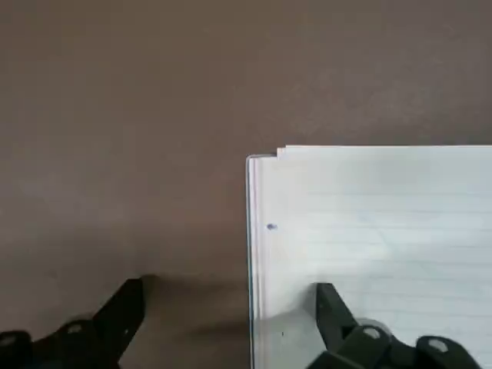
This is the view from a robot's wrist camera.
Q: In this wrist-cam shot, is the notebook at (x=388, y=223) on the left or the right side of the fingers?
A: right
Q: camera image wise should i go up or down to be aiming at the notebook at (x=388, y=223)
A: up
